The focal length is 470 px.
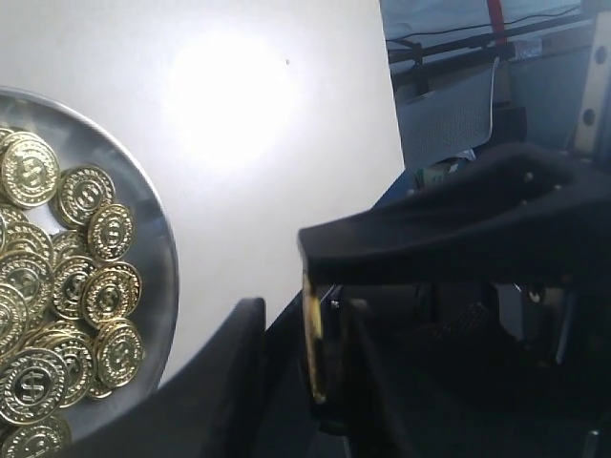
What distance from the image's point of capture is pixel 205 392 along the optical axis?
7.4 centimetres

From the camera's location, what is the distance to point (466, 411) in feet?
0.234

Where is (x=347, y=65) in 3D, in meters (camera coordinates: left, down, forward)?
(-0.060, -0.197, 0.649)

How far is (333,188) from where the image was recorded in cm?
58.3

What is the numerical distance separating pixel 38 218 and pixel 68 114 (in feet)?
0.190

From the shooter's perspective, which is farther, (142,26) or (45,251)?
(142,26)

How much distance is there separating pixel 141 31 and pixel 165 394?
299mm

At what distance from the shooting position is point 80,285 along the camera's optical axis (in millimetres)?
265

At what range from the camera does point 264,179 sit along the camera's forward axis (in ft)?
1.453

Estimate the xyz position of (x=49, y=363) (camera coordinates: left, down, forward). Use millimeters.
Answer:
(128, 78, 238)

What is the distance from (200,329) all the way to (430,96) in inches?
45.19

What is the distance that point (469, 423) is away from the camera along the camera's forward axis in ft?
0.223

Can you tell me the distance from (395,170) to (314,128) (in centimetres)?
31.9

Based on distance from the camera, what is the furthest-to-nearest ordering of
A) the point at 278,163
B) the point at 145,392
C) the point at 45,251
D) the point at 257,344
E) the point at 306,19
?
the point at 306,19 → the point at 278,163 → the point at 145,392 → the point at 45,251 → the point at 257,344

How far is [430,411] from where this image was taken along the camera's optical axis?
7.1cm

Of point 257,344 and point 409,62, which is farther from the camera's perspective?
point 409,62

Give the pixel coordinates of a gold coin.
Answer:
(312, 334)

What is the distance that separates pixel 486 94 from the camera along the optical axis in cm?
127.6
